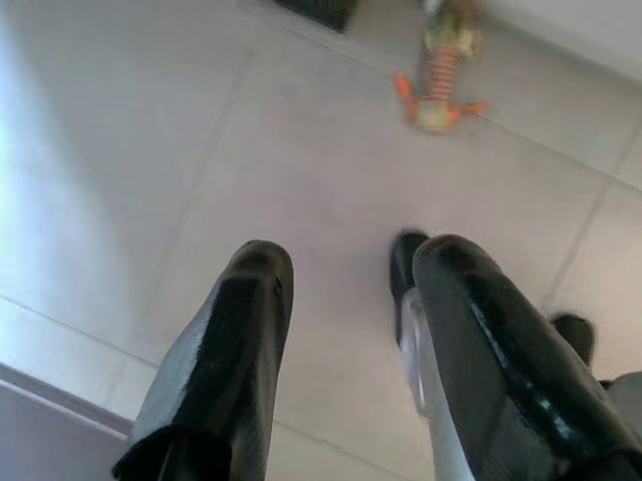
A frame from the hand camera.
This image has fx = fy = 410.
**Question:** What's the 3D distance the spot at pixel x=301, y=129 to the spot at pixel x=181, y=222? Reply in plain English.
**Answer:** Straight-line distance, the spot at pixel x=301, y=129 to the spot at pixel x=181, y=222: 24.7 centimeters.

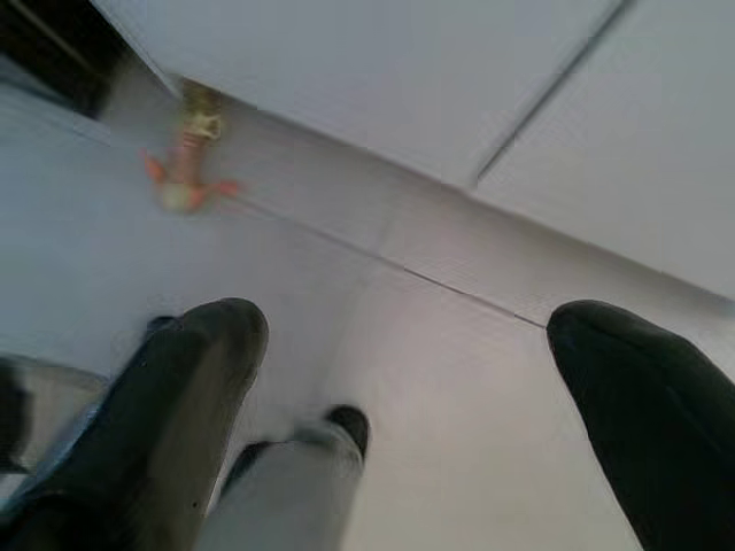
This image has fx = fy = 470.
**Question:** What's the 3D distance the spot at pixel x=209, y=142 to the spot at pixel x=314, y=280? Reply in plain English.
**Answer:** Straight-line distance, the spot at pixel x=209, y=142 to the spot at pixel x=314, y=280: 24.9 centimeters.

